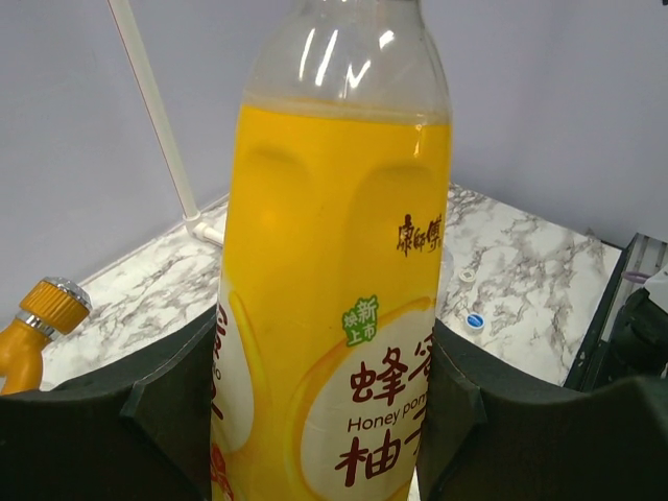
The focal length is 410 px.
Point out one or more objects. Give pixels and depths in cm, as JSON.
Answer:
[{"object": "yellow-orange plastic bottle", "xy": [334, 251], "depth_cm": 7.9}]

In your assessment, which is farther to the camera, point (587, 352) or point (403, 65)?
point (587, 352)

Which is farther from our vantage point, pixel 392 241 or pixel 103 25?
pixel 103 25

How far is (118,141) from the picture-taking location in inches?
25.99

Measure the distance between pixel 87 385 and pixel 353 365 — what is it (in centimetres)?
5.0

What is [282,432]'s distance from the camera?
0.293ft

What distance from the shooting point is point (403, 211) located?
0.080 metres

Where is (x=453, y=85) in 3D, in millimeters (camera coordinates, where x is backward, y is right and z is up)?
(-847, 242, 355)

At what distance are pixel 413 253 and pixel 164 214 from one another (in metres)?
0.799

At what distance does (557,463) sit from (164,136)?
69.9cm

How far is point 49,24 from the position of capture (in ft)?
1.721

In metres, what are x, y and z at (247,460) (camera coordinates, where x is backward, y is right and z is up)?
(-0.095, -0.021, -0.048)

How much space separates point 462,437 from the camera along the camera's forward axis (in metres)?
0.073

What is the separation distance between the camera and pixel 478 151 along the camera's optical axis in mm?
893

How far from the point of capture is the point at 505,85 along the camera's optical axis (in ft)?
2.566

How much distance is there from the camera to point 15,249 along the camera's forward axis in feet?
1.987

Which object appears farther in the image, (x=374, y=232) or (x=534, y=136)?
(x=534, y=136)

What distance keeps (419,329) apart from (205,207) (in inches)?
32.68
